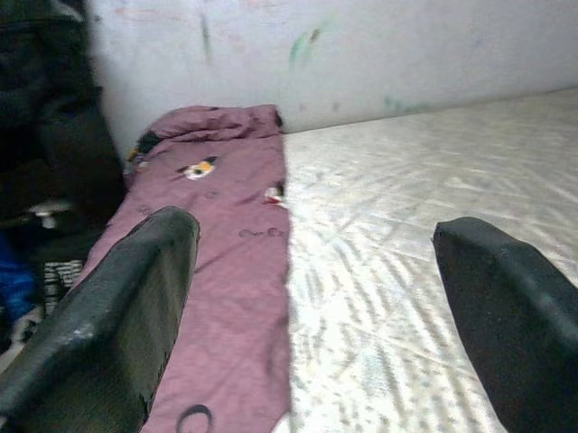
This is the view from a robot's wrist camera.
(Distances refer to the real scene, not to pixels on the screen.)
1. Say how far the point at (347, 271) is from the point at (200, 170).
~594mm.
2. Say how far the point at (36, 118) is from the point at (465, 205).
~1005mm.
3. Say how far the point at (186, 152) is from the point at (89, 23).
~486mm.
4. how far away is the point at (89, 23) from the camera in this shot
~1132mm.
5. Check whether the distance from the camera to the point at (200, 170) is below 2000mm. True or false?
True.
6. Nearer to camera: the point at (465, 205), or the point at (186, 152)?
The point at (465, 205).
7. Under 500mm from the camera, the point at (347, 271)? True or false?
False.
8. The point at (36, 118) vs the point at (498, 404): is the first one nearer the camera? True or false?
False.
